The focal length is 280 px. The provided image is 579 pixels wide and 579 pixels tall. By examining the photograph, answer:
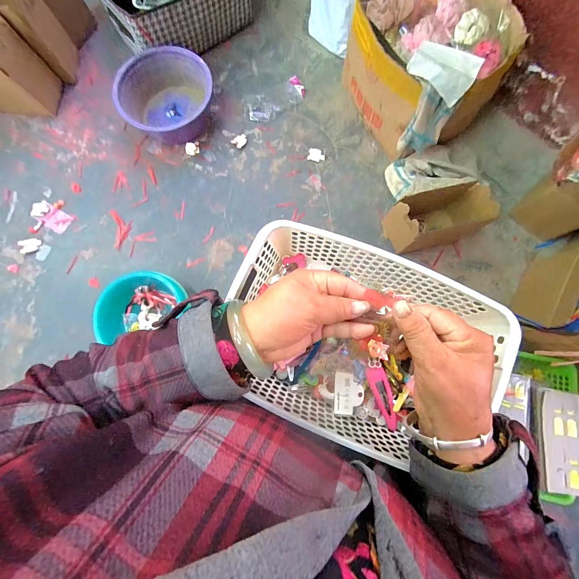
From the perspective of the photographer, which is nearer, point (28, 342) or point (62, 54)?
point (28, 342)

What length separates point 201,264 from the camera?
83.7 centimetres

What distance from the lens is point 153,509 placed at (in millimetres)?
155

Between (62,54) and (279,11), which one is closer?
(62,54)

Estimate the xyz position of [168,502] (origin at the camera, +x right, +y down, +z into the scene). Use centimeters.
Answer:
(-6.9, 12.2, 16.1)

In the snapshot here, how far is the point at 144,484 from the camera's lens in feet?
0.529

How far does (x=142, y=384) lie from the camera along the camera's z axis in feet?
0.763

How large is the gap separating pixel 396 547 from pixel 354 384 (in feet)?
0.573

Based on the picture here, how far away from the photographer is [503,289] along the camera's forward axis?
0.821 meters

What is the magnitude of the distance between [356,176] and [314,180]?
137mm

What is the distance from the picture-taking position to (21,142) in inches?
35.41

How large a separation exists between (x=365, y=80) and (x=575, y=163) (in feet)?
1.817

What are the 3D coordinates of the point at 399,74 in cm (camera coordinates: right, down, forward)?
(26.2, -51.3, 67.0)

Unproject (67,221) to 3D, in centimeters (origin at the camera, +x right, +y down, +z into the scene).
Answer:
(-68.8, -21.1, 87.2)

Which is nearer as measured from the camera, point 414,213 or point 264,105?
point 414,213

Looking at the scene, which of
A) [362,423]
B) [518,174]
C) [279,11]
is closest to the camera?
[362,423]

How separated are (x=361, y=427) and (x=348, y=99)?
100.3 centimetres

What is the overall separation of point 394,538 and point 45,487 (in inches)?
7.61

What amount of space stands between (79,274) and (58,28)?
785 millimetres

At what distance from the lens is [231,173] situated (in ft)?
2.943

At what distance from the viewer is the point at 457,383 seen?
207 millimetres

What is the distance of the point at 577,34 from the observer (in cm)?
71.7

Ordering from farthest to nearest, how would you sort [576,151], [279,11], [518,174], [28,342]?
1. [279,11]
2. [518,174]
3. [28,342]
4. [576,151]
